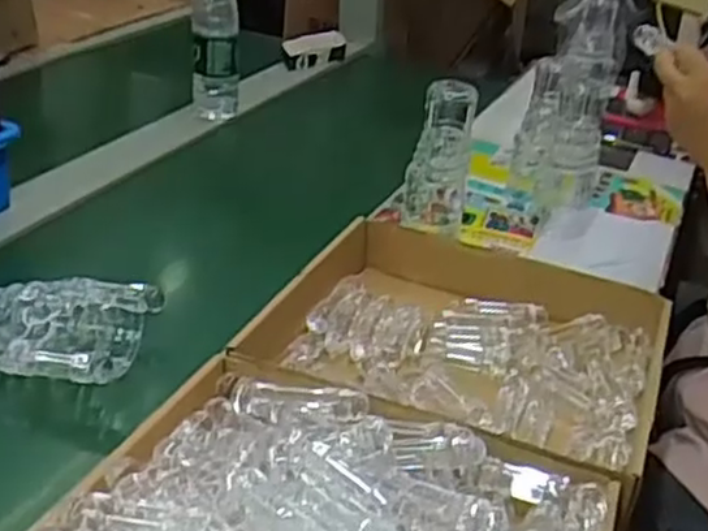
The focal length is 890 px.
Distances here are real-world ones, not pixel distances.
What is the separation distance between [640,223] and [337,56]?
2.370ft

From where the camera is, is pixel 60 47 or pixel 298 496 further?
pixel 60 47

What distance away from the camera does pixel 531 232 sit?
1.05 metres

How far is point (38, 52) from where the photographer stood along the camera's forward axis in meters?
1.52

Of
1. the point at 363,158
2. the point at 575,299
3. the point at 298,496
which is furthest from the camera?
the point at 363,158

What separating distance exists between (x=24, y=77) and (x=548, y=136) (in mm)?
936

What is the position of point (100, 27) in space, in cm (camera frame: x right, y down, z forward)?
(-45.6, -42.8, 162.5)

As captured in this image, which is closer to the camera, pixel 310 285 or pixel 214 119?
pixel 310 285

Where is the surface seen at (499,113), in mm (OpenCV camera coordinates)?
(230, -240, 1402)

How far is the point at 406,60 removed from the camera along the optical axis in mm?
2099

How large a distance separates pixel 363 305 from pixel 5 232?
0.42 metres

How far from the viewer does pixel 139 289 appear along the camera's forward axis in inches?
30.92

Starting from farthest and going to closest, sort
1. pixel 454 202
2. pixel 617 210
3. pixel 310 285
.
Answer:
pixel 617 210 > pixel 454 202 > pixel 310 285

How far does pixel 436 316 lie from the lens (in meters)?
0.83

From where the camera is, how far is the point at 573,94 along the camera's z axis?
3.384 ft

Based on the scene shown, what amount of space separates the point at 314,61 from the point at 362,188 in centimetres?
30.0

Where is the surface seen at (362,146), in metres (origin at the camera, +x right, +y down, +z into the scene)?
(0.017, -0.235, 1.760)

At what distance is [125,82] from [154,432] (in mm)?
1685

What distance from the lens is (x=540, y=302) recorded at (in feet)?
2.90

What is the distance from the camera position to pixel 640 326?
82.3 centimetres

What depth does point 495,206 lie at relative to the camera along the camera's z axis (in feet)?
3.69

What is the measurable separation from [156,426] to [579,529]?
0.933 ft

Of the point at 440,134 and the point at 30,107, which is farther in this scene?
the point at 30,107
